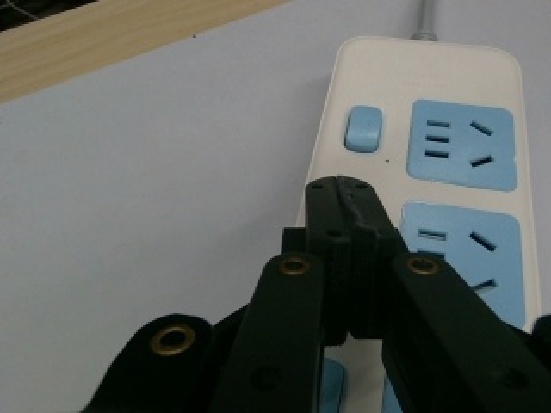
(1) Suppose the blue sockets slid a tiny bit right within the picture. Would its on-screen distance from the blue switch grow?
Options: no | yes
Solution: yes
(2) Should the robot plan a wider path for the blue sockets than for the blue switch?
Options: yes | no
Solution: yes
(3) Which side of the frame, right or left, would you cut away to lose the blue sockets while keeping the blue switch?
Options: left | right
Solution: right
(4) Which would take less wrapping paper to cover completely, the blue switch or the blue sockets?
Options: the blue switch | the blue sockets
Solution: the blue switch
